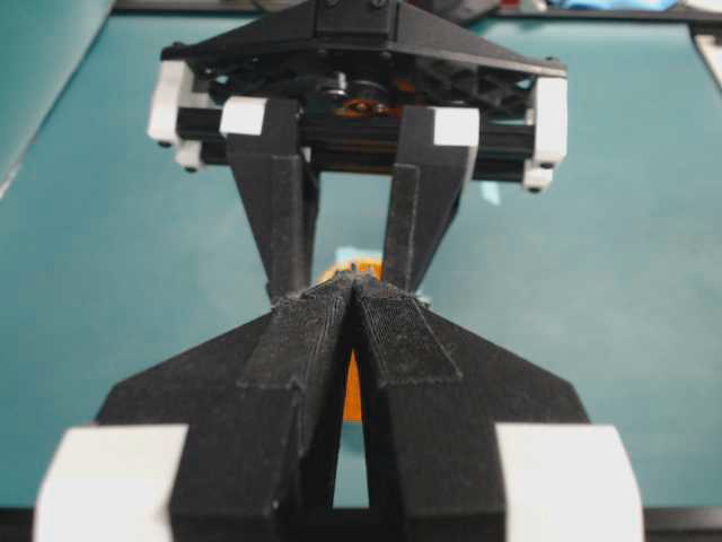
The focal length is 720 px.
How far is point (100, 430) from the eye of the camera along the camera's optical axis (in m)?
0.06

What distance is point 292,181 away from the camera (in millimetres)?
210

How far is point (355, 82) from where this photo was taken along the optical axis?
0.23 metres

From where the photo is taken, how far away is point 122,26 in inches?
31.45

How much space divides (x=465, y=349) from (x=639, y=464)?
0.34 metres

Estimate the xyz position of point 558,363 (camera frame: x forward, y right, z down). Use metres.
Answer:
(0.429, 0.126, 0.058)

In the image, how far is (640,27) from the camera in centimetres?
79.2

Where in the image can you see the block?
(353,390)

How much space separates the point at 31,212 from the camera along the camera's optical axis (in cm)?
54.9

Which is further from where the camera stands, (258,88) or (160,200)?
(160,200)

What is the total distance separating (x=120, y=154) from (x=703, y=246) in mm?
465

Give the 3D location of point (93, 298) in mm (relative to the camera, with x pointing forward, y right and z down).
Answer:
(477, -169, 21)

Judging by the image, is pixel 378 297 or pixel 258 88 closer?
pixel 378 297

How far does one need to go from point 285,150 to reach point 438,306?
0.27 metres

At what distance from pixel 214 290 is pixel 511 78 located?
11.85 inches

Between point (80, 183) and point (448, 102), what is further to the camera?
point (80, 183)

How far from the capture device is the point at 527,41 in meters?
0.78

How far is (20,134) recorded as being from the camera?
0.62m
